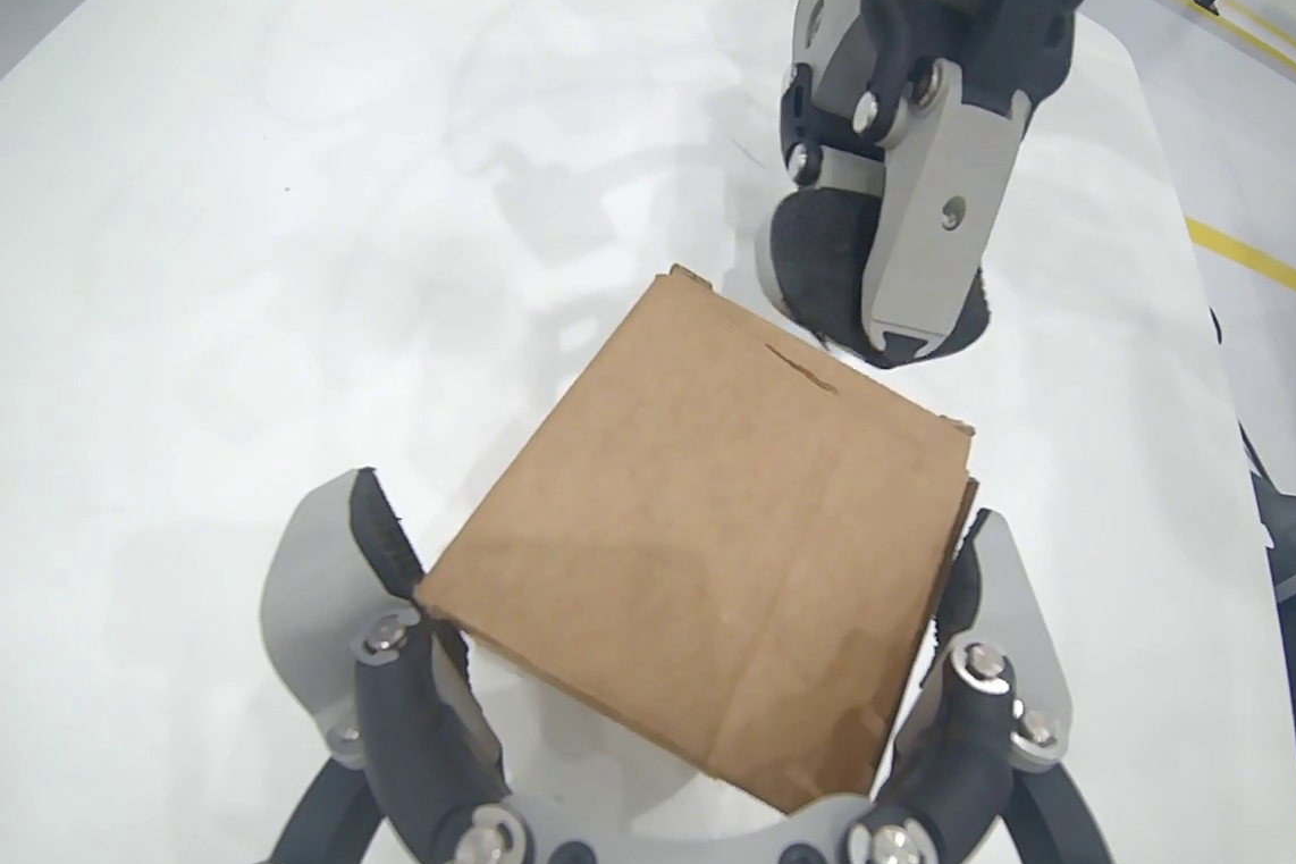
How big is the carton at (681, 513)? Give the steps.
Physical span ≈ 8.1 cm
Edges: (535, 432), (919, 645)
Apparent span = √((919 - 535)² + (645 - 432)²) = 439 px
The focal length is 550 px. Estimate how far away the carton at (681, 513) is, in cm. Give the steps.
Depth = focal length · physical span / apparent span = 550 · 8.1 / 439 = 10.1 cm
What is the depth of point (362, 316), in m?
0.18
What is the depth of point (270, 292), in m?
0.17
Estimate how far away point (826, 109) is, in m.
0.14
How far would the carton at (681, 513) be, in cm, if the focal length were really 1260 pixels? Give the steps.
Depth = focal length · physical span / apparent span = 1260 · 8.1 / 439 = 23.2 cm
